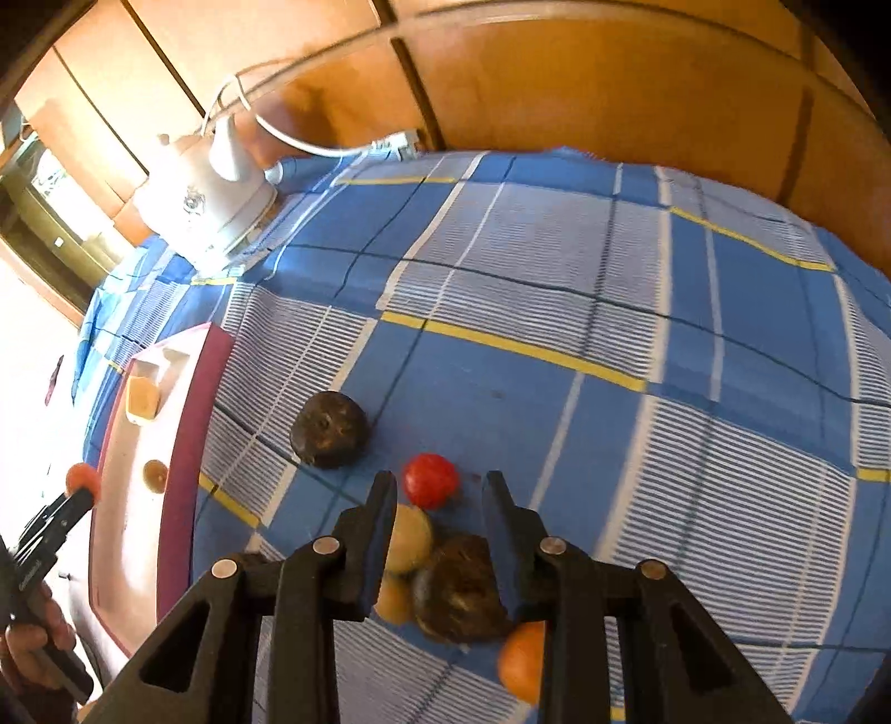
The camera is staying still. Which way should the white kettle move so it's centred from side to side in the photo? right
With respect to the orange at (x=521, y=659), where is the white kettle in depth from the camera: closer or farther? farther
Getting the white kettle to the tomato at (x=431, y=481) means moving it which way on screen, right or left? right
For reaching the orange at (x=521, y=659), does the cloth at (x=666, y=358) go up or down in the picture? down
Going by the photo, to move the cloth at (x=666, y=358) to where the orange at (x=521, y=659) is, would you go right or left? left
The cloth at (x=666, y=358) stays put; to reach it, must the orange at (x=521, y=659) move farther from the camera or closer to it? farther
